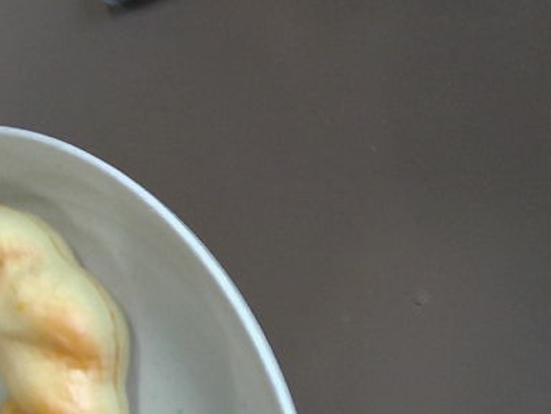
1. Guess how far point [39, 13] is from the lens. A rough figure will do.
Estimated at 36 cm.
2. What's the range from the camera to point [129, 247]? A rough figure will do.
That's 18 cm.
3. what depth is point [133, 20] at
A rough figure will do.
It's about 33 cm away.
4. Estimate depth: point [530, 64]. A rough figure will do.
It's about 26 cm away.
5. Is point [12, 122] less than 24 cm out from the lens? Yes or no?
no
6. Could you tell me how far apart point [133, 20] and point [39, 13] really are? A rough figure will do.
Around 6 cm.
